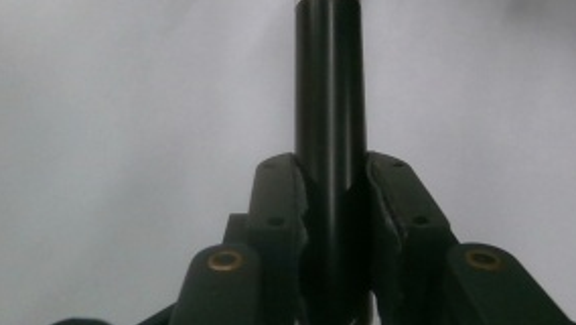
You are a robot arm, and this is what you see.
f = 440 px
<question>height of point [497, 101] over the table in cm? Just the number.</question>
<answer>0.0</answer>
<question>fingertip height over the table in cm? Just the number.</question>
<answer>4.6</answer>
